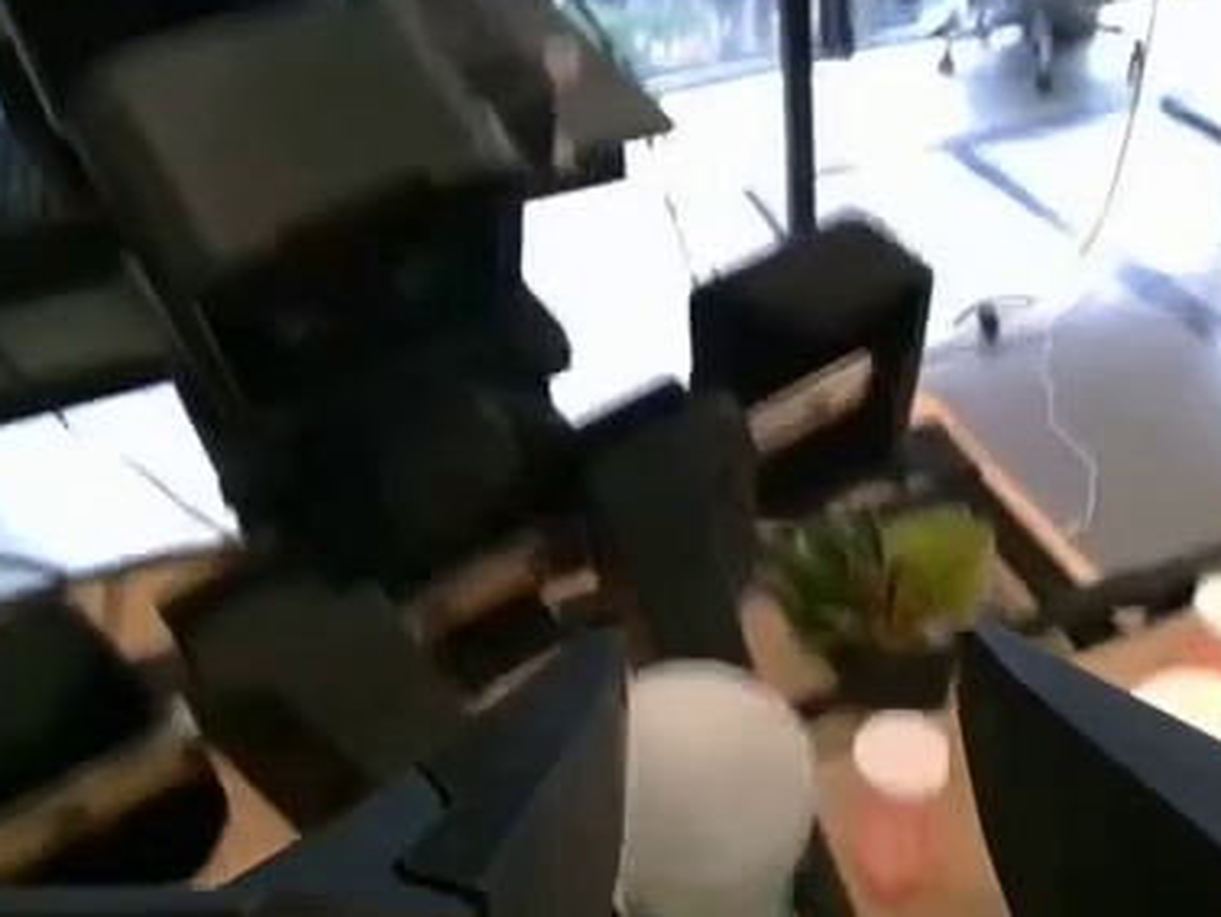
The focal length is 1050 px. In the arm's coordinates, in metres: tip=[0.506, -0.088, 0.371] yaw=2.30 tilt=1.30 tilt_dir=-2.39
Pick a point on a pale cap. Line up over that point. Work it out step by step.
Pale cap: at (714, 766)
Spot straight below the gripper: (814, 750)
Offset right in the picture ≈ -0.011 m
Offset up in the picture ≈ -0.002 m
Picture right, in the arm's axes = (cos(yaw), sin(yaw)) = (cos(2.30), sin(2.30)) = (-0.666, 0.746)
Picture up, in the arm's axes = (-sin(yaw), cos(yaw)) = (-0.746, -0.666)
Move = offset right · picture right + offset up · picture up = -0.011 · (-0.666, 0.746) + (-0.002) · (-0.746, -0.666) = (0.009, -0.007) m
New position = tip + move = (0.506, -0.088) + (0.009, -0.007) = (0.515, -0.095) m
Length of the move = √(0.009² + (-0.007)²) = 0.011 m
Lined up before the move (within 0.02 m)? 0.011 < 0.02, so yes
